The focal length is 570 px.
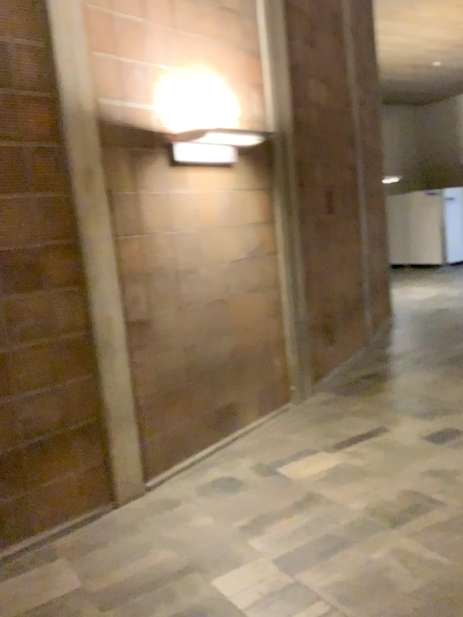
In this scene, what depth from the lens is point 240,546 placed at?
108 inches

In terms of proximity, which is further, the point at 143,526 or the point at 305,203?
the point at 305,203

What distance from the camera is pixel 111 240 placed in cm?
323

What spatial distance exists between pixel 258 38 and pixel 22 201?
2479 mm

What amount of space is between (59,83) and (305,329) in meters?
2.84

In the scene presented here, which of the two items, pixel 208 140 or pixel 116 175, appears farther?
pixel 208 140

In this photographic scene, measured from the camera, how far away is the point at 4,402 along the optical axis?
2818mm

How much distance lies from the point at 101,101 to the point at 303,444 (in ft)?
8.37

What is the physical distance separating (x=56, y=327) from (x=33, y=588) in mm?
1264

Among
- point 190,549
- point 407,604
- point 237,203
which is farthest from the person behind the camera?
point 237,203

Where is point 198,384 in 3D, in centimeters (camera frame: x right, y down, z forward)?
(-23, 52, 388)

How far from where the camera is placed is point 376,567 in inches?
97.9

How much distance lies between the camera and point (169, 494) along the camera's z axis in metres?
3.38

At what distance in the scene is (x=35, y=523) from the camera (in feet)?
9.73

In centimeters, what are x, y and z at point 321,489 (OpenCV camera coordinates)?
(52, 104, 325)

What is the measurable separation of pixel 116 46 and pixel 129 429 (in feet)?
7.37

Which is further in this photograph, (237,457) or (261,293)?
(261,293)

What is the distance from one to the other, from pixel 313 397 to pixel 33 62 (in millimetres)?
3315

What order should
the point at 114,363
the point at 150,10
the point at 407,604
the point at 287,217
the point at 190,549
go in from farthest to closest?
the point at 287,217 > the point at 150,10 > the point at 114,363 > the point at 190,549 > the point at 407,604

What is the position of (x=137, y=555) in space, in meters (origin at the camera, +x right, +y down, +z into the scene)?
(-0.46, 1.21, 2.77)

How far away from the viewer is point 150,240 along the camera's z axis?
11.5 ft

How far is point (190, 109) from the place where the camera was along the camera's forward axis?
3.76 m

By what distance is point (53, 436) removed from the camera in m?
3.03
